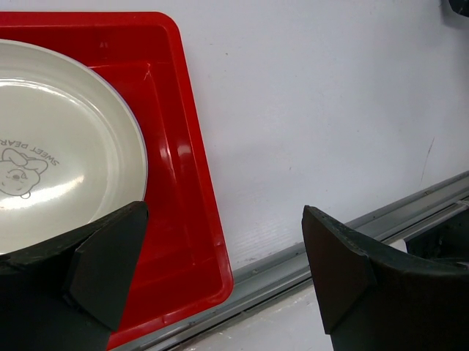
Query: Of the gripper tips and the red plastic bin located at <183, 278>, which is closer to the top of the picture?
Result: the gripper tips
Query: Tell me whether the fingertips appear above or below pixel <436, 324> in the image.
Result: above
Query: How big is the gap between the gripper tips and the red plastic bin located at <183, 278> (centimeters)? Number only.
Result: 21.7
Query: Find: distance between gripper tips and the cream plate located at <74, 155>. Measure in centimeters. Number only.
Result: 18.0
